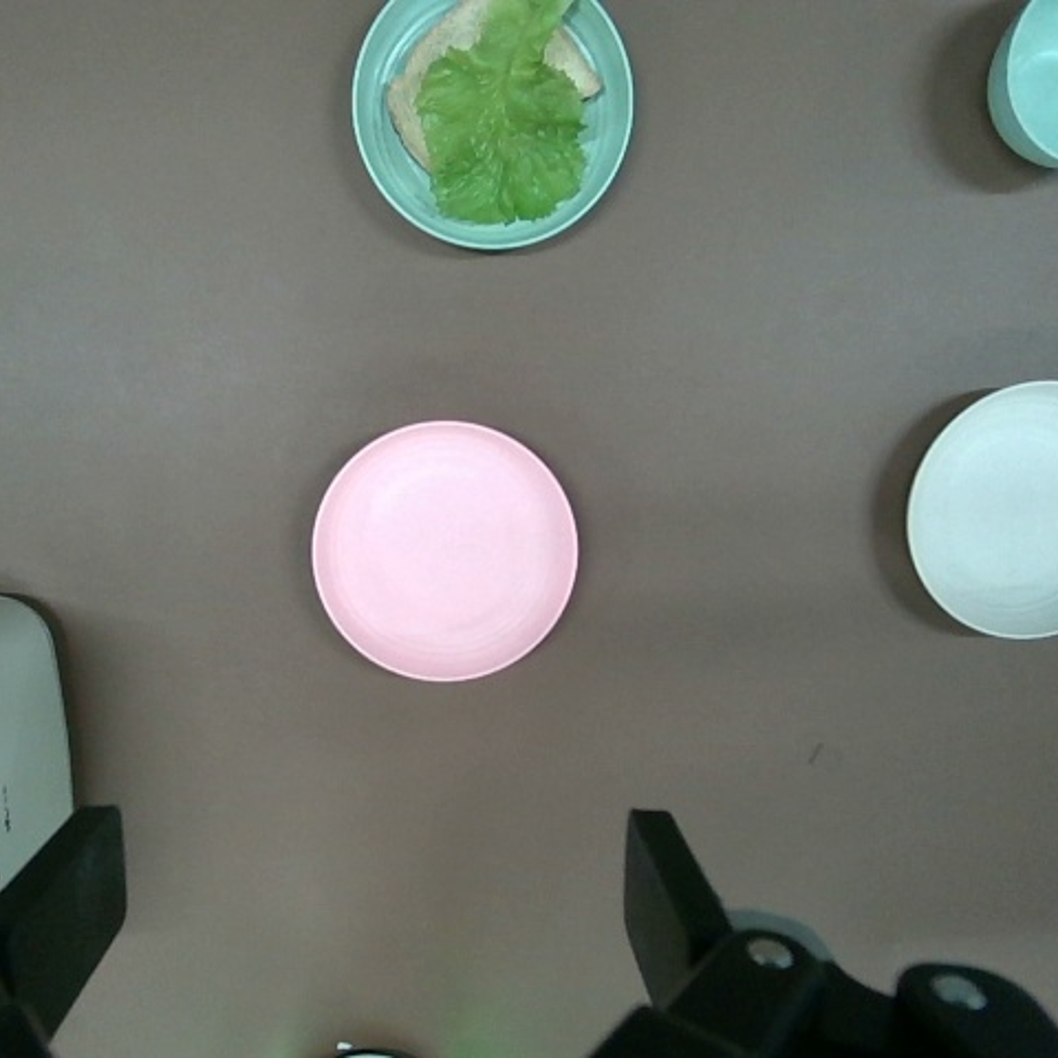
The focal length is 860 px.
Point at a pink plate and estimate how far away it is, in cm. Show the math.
Position in the image: (444, 530)
Edge pixels: (314, 551), (576, 551)
Size in pixels = 576 − 314 = 262 px
Physical size ≈ 19.8 cm
Distance = focal length × physical size / size in pixels = 860 × 19.8 / 262 = 65.0 cm
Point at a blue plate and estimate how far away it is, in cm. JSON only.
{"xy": [600, 115], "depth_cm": 60.3}
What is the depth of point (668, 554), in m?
0.666
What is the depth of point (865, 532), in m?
0.664
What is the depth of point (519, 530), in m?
0.658
